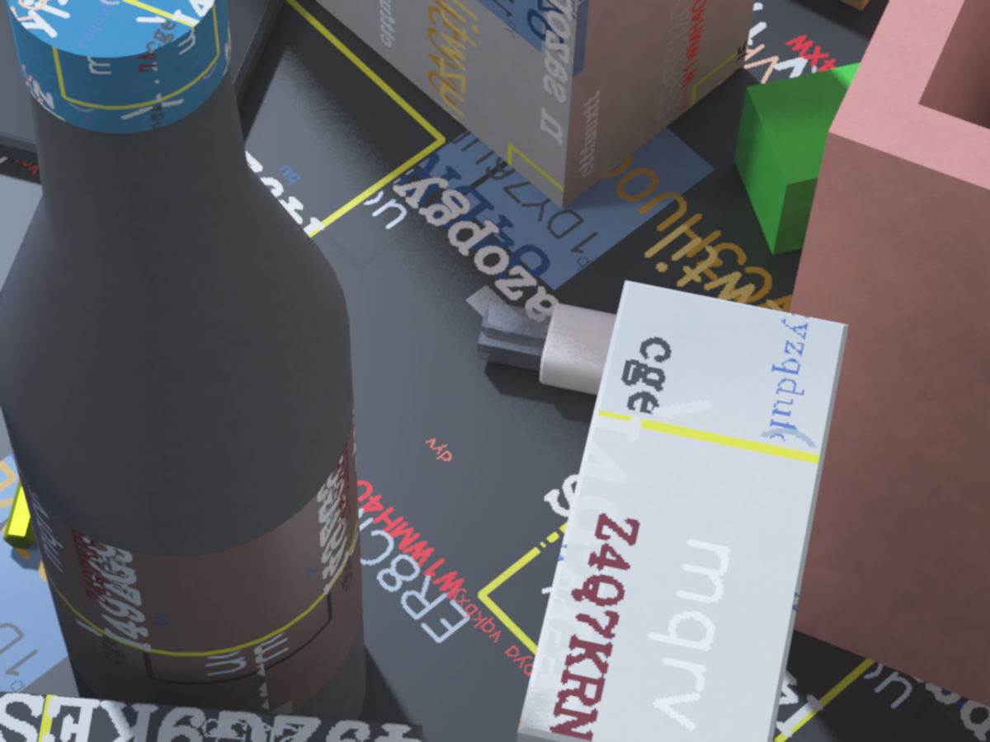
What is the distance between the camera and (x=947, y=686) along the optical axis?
1.831 feet

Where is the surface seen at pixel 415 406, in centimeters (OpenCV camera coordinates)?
(-1.8, 0.8, 59.3)

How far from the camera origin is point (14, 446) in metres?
0.443

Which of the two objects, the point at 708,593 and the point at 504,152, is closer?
the point at 708,593

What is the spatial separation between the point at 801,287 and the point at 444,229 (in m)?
0.170

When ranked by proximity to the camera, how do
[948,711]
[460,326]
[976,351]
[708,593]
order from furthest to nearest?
[460,326]
[948,711]
[976,351]
[708,593]

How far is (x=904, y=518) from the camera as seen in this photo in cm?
51.1

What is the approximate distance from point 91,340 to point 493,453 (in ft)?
0.632

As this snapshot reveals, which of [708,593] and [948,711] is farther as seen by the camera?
[948,711]

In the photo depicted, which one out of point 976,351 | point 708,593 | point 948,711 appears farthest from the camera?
point 948,711

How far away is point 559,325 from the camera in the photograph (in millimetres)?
592

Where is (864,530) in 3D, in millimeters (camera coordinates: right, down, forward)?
(73, 32, 521)

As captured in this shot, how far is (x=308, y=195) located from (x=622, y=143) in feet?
0.247

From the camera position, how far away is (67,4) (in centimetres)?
35.7

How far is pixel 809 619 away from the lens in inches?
22.05

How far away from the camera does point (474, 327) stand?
605 millimetres

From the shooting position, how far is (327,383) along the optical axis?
43.2cm

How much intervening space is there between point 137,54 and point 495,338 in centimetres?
24.7

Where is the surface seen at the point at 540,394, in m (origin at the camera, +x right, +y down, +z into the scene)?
(0.010, 0.005, 0.596)

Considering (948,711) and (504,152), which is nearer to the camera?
(948,711)

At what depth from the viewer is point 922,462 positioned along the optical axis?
1.613 feet

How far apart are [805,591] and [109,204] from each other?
220 millimetres

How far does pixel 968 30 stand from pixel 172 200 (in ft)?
0.536
